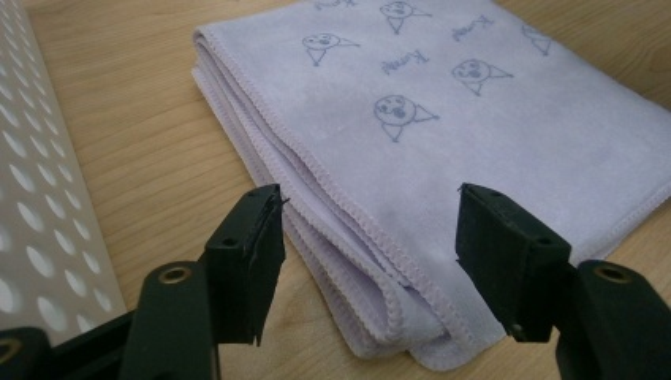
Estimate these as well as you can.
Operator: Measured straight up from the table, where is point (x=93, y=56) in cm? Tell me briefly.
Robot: It's 0.0 cm up.
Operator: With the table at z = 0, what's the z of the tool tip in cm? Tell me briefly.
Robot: I'd estimate 3.8 cm.
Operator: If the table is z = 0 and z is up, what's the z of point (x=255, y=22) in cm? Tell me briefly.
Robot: Its height is 3.1 cm.
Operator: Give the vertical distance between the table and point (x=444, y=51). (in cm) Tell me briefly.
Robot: It's 2.5 cm up.
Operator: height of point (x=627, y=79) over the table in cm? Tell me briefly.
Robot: Its height is 0.0 cm.
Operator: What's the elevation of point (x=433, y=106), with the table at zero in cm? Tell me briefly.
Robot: Its height is 2.4 cm.
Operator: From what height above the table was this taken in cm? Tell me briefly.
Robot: The camera is at 13.7 cm.
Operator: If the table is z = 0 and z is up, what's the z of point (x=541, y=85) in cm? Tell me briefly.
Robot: Its height is 2.5 cm.
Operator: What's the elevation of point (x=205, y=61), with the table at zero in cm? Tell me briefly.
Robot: Its height is 2.2 cm.
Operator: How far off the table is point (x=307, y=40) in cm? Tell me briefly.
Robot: It's 2.8 cm up.
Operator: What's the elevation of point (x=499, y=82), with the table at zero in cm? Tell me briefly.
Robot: Its height is 2.4 cm.
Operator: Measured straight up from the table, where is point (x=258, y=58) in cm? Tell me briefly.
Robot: Its height is 3.0 cm.
